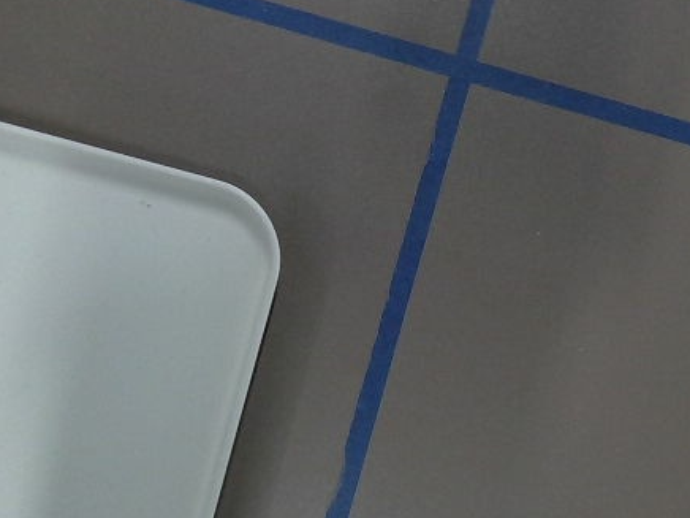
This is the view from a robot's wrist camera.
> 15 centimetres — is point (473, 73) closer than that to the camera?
No.
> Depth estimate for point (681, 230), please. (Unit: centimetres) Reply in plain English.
The camera sees point (681, 230) at a depth of 33.1 centimetres.
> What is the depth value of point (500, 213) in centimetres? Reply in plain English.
In camera coordinates, point (500, 213) has a depth of 33.2 centimetres.
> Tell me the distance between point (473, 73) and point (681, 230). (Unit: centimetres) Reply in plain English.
The actual distance between point (473, 73) and point (681, 230) is close to 11.9 centimetres.
